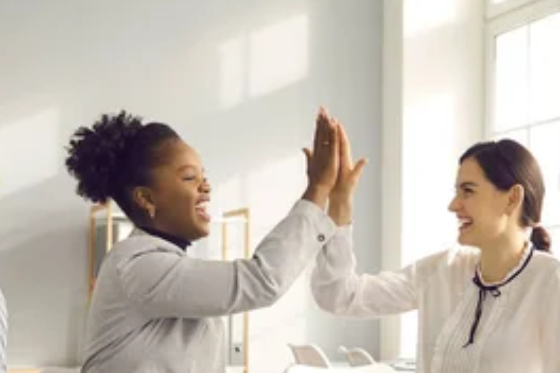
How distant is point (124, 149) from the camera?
2168 mm

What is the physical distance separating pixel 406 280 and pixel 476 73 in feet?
12.1

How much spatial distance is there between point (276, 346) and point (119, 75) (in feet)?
4.93

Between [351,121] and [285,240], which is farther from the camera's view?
[351,121]

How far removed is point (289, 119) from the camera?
6050 millimetres

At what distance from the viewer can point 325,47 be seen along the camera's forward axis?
6.18 metres

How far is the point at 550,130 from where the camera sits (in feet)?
18.2

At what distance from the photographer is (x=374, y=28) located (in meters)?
6.28

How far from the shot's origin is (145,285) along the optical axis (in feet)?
6.38

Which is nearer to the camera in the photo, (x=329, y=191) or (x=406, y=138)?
(x=329, y=191)

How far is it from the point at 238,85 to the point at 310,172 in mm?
3994

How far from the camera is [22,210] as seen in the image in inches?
220

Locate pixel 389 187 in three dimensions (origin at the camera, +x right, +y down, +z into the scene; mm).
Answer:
(559, 4, 6105)

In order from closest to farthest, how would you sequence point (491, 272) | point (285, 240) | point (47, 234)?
1. point (285, 240)
2. point (491, 272)
3. point (47, 234)

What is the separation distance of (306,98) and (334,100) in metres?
0.15

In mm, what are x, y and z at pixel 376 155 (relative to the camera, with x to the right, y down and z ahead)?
(500, -160, 6190)

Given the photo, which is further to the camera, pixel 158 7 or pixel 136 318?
pixel 158 7

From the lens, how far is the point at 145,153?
2.13m

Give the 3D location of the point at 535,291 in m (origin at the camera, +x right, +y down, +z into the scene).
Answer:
(0.50, 0.21, 2.31)

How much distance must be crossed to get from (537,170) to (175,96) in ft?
11.6

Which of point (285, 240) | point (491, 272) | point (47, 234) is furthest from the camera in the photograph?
point (47, 234)

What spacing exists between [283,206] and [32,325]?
1.33m

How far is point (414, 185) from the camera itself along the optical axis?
19.6 feet
